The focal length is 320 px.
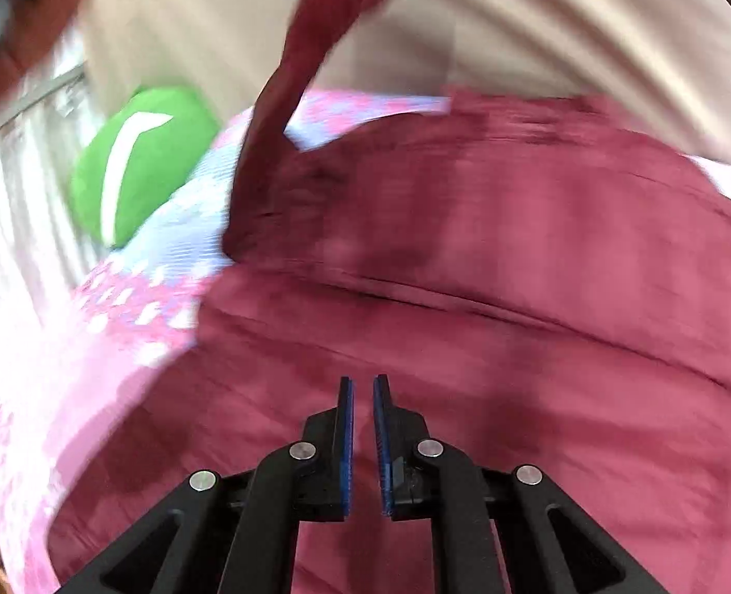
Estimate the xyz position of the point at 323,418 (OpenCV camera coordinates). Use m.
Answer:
(-0.013, 0.037, 0.092)

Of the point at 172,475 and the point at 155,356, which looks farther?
the point at 155,356

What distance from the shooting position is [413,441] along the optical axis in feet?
0.268

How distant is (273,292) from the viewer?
247 millimetres

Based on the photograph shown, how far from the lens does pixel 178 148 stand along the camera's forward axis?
1.477 ft

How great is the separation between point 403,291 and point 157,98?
57.4cm

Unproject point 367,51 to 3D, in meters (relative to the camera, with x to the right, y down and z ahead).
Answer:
(0.004, -0.280, 0.287)

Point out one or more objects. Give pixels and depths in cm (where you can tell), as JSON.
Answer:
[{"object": "jacket", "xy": [487, 281]}, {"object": "green cushion", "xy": [141, 165], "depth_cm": 43.6}, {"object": "bed", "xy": [113, 333], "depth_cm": 34.1}]

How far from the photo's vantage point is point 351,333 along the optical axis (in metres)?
0.202

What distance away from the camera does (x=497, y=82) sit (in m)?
0.273

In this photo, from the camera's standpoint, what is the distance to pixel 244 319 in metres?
0.239

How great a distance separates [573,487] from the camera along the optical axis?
0.104m

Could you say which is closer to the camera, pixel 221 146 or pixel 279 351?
pixel 279 351

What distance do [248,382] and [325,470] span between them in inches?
5.68

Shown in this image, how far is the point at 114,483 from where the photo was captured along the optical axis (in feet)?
0.532

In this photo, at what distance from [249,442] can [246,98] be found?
0.461 meters

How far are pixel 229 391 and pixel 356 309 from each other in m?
0.104

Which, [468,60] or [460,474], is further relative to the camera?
[468,60]
